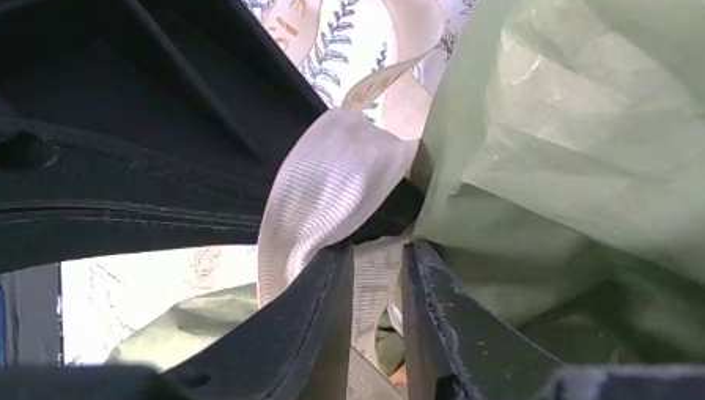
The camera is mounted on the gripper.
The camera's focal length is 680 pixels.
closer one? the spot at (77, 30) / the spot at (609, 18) spot at (609, 18)
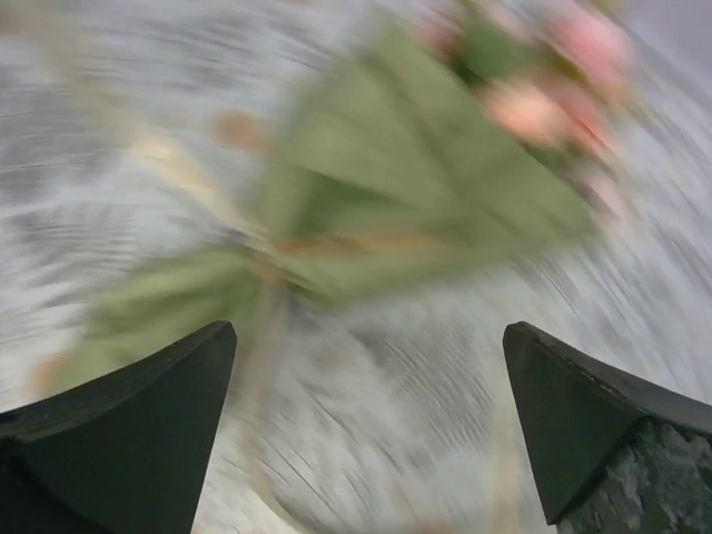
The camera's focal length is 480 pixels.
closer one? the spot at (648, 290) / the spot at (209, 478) spot at (209, 478)
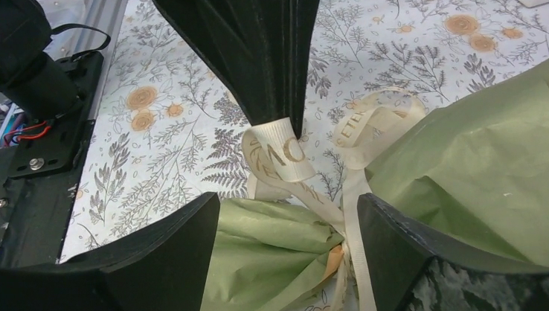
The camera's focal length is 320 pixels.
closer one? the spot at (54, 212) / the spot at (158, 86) spot at (54, 212)
